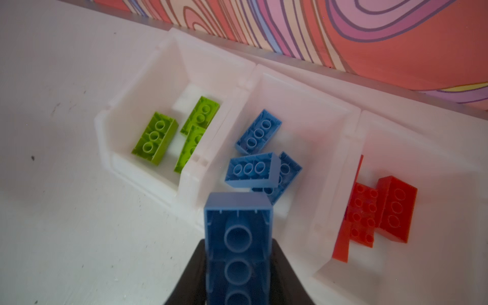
(1) Does the green brick at column 151, row 146 sit sideways between the blue brick at column 263, row 128 and the image's right edge?
Solution: no
(2) Which half of a mirrored copy of this photo contains the green brick at column 151, row 146, right or left?
Solution: right
